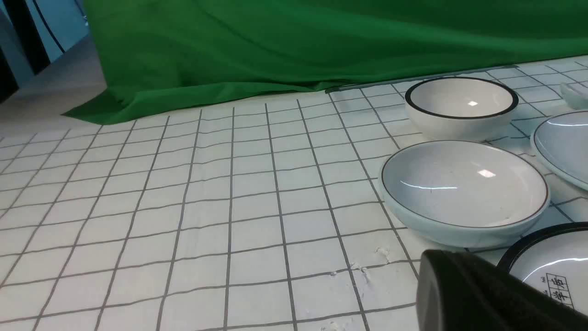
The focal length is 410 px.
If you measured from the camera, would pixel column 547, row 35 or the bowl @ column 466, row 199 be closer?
The bowl @ column 466, row 199.
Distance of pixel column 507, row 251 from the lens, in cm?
28.9 centimetres.
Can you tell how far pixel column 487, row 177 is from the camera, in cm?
38.9 centimetres.
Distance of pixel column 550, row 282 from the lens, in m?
0.283 metres.
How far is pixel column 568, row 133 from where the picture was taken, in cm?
43.4 centimetres.
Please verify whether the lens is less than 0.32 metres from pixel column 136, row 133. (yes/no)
No.
